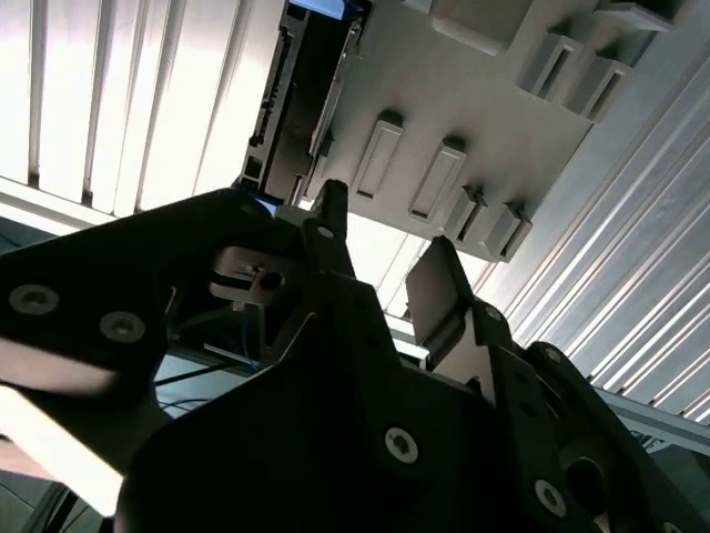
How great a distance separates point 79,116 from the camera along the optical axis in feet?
1.01

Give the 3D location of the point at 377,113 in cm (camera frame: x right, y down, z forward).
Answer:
(1.6, -10.0, 29.4)

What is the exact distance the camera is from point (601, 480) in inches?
3.72

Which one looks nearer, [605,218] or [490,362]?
[490,362]

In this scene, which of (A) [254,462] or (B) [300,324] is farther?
(B) [300,324]

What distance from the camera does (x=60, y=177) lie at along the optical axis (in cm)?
33.2

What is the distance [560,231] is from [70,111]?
14.73 inches

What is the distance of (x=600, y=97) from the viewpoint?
0.27m

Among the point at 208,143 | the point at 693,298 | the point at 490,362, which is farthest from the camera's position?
the point at 693,298

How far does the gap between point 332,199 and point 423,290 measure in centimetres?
4.4

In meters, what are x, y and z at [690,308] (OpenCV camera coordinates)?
(0.295, 0.039, 0.381)

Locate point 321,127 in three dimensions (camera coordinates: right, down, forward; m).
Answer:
(-0.012, -0.049, 0.157)

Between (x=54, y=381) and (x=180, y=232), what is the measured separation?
0.130 feet

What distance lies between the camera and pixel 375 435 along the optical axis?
0.06m

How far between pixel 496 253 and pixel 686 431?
1.098 ft

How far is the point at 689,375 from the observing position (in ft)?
1.38

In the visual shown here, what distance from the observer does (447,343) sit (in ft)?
0.41

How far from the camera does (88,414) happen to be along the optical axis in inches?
2.60

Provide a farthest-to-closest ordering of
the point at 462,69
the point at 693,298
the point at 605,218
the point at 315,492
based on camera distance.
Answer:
the point at 693,298, the point at 605,218, the point at 462,69, the point at 315,492

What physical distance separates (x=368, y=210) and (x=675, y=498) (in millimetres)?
264

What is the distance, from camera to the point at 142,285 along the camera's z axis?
0.253 feet

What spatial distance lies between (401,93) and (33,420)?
0.891 ft

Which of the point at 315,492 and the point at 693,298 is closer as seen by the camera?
the point at 315,492
